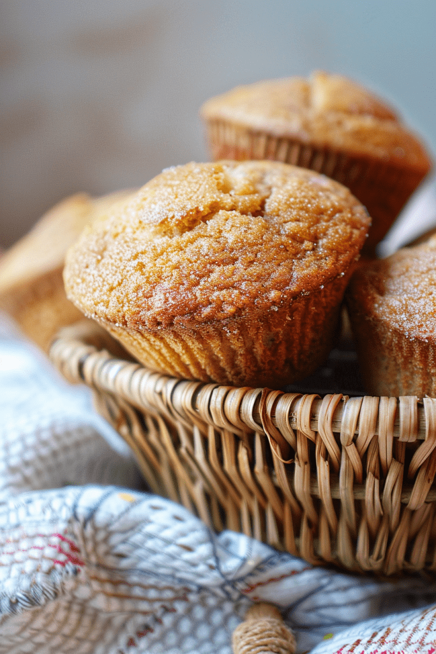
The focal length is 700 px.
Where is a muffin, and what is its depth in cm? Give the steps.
Pixel: (223, 271)
Endpoints: (66, 292), (357, 252)
Apparent size = √((357 − 66)² + (292 − 252)²) = 294 px
Actual size ≈ 7.2 cm
Depth = focal length × actual size ÷ apparent size = 700 × 7.2 ÷ 294 = 17.1 cm
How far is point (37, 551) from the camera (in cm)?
17.3
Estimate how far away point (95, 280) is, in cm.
17.5
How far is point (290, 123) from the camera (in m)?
0.21
